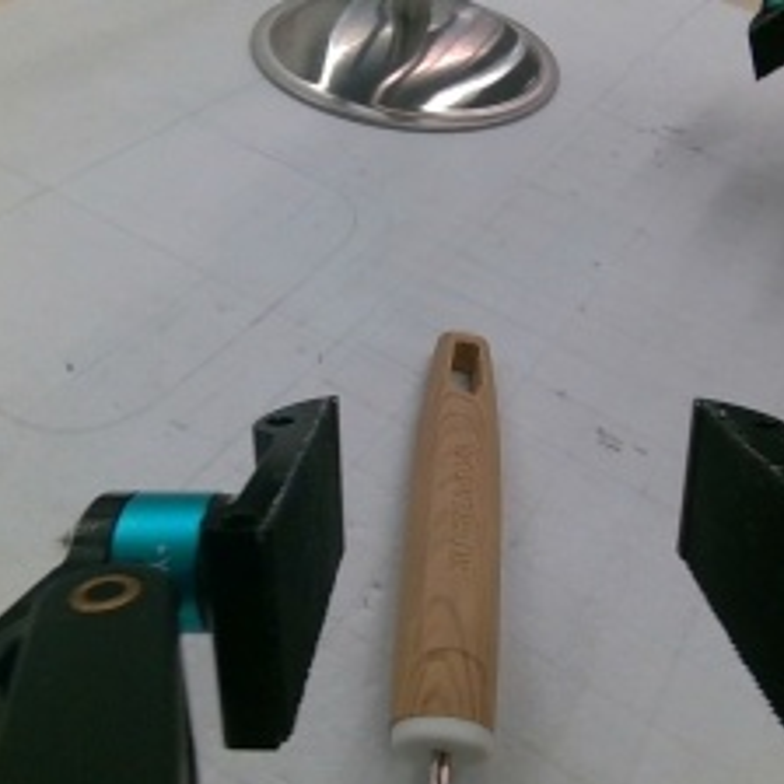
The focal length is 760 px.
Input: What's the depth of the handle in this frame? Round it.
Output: Approximately 17 cm.
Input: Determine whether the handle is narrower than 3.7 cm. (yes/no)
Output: Yes.
